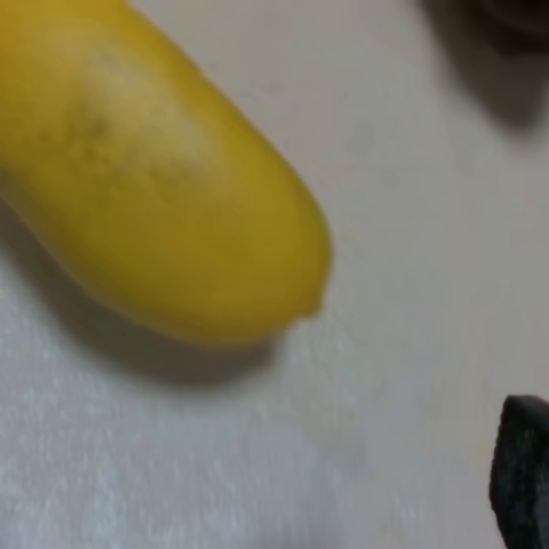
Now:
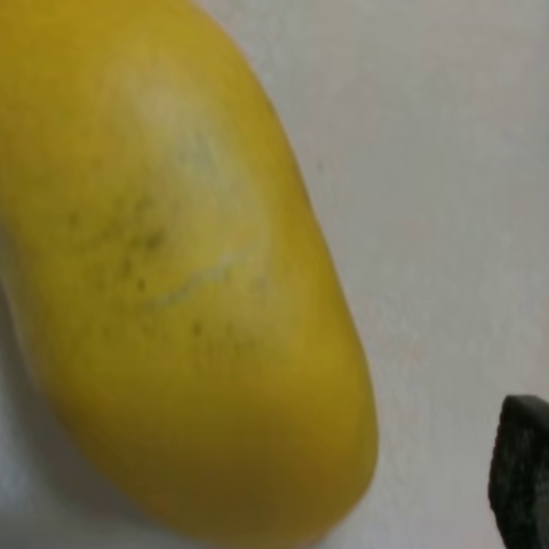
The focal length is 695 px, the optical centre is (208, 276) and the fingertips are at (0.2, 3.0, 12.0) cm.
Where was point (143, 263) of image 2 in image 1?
[100, 145]
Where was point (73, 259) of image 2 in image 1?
[55, 163]
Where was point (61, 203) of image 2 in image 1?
[31, 129]
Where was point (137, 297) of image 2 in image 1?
[106, 170]
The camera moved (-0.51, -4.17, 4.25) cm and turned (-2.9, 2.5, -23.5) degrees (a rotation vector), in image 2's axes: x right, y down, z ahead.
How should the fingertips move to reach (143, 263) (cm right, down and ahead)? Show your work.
Match in image 1: (100, 145)
Lens distortion: small
Without the rotation = (100, 145) rotated by (2.9, -2.5, 23.5) degrees = (138, 69)
Shift in y = 69 - 263 = -194 px
Pixels from centre = 69 - 276 = -207 px
Depth = (focal length * move down - pixels from centre * move ahead) / shift = (695 * (-4.17) - (-207) * 4.25) / (-194) = (-2898.15 - (-879.75)) / (-194) = -2018.4 / (-194) = 10.4 cm
Right of the camera = (x - centre x) * depth / focal length = (143 - 208) * 10.4 / 695 = -1.0 cm
Down from the camera = (y - centre y) * depth / focal length = (263 - 276) * 10.4 / 695 = -0.2 cm
From the fingertips = (right, down, depth) - fingertips = (-1.0, -0.2, 10.4) - (0.2, 3.0, 12.0) = (-1.2, -3.2, -1.6) cm
If I closed now, would that point be between the fingertips? no
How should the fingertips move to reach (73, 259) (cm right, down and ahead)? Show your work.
Match in image 1: (55, 163)
Lens distortion: small
Without the rotation = (55, 163) rotated by (2.9, -2.5, 23.5) degrees = (88, 67)
Shift in y = 67 - 259 = -192 px
Pixels from centre = 67 - 276 = -209 px
Depth = (focal length * move down - pixels from centre * move ahead) / shift = (695 * (-4.17) - (-209) * 4.25) / (-192) = (-2898.15 - (-888.25)) / (-192) = -2009.9 / (-192) = 10.5 cm
Right of the camera = (x - centre x) * depth / focal length = (73 - 208) * 10.5 / 695 = -2.0 cm
Down from the camera = (y - centre y) * depth / focal length = (259 - 276) * 10.5 / 695 = -0.3 cm
From the fingertips = (right, down, depth) - fingertips = (-2.0, -0.3, 10.5) - (0.2, 3.0, 12.0) = (-2.2, -3.3, -1.5) cm
If I closed now, would that point be between the fingertips? no
